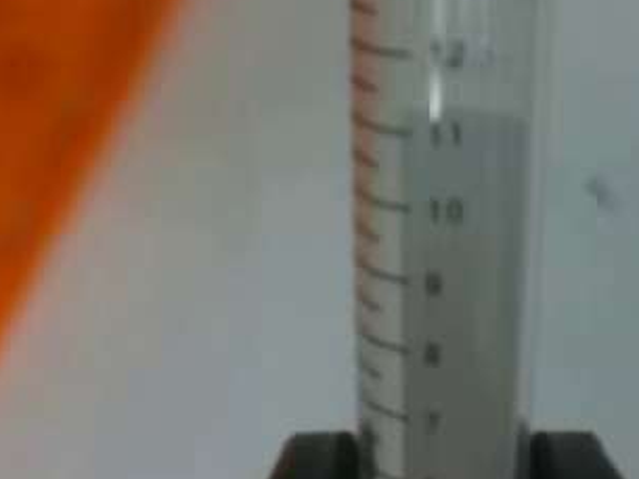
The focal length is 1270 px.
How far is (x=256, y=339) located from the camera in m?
0.355

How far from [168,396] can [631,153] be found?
0.145 meters

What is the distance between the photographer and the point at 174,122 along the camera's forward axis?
1.190 ft

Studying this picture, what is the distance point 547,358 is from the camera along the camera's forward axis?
0.350m

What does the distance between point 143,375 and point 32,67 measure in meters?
0.088

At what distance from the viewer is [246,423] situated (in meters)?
0.353

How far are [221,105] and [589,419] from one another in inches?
5.31

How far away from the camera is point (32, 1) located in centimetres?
33.3

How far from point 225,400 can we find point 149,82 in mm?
92

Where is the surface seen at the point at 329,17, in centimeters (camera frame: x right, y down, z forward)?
(0.3, -6.3, 36.3)

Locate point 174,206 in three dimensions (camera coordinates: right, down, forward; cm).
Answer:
(-4.0, -0.9, 36.0)

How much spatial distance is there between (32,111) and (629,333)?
0.559 ft

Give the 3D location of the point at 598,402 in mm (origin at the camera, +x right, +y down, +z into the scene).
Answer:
(76, 45, 347)

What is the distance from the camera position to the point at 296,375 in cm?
35.3

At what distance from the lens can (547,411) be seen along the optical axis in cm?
34.8

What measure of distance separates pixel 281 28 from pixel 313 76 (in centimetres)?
1.7

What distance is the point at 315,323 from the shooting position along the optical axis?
35.4 centimetres

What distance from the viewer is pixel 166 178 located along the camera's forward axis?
0.361m
